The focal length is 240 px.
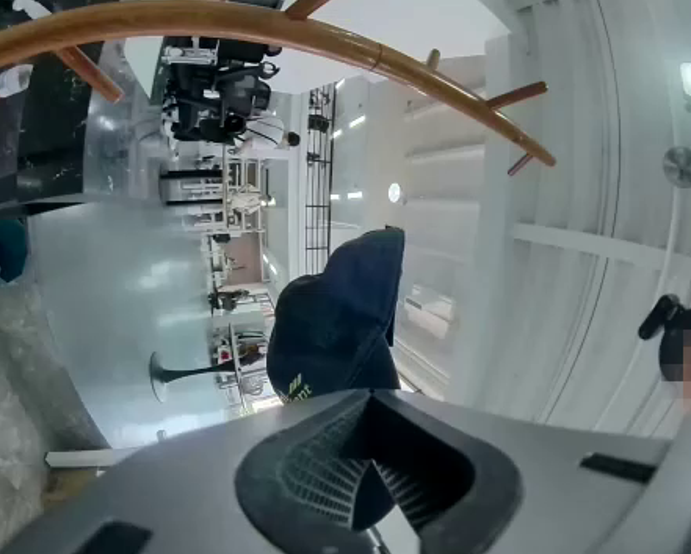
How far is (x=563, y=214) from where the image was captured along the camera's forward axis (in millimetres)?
1202

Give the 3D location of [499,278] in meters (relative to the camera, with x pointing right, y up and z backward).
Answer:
(1.133, -0.014, -1.538)

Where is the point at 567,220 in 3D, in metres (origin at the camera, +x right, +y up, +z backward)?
(1.493, 0.385, -1.180)

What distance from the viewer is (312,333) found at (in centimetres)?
18.5

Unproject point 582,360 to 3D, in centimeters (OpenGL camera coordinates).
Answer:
(162.1, -59.1, -112.9)

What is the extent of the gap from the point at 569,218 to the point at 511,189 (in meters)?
0.46

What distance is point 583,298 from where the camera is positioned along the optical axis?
3.687 feet

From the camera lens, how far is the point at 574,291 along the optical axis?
1.18 metres

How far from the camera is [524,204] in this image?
1402 mm

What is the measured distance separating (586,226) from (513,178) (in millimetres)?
601

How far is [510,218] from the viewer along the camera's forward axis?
141.3 centimetres

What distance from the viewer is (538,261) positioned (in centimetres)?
141.1

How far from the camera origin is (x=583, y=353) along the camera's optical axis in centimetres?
112.2

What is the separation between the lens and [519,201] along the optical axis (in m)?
1.39
